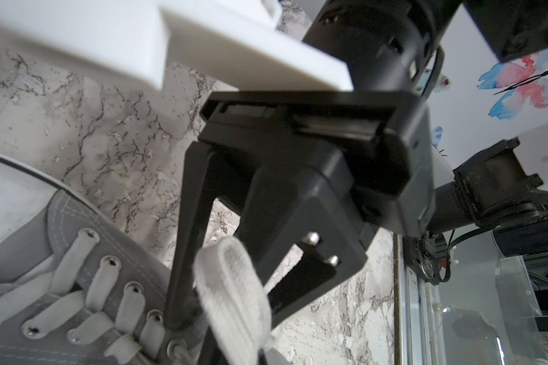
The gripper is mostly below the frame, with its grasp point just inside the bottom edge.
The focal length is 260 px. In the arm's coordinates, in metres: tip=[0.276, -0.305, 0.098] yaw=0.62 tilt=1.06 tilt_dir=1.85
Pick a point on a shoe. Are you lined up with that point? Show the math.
Shoe: pixel (20, 297)
Where the gripper would land if it went straight down: (170, 360)
Error right in the picture ≈ -0.077 m
Error up in the picture ≈ 0.021 m
Picture right, in the arm's axes = (cos(yaw), sin(yaw)) = (cos(0.62), sin(0.62)) = (0.814, 0.581)
Picture up, in the arm's axes = (-sin(yaw), cos(yaw)) = (-0.581, 0.814)
Move = error right * picture right + error up * picture up = -0.077 * (0.814, 0.581) + 0.021 * (-0.581, 0.814) = (-0.075, -0.028) m
Target = tip + move = (0.276, -0.305) + (-0.075, -0.028) = (0.201, -0.333) m
Distance to move = sqrt((-0.075)^2 + (-0.028)^2) = 0.080 m
Lined up (within 0.02 m)? 0.080 >= 0.02, so no
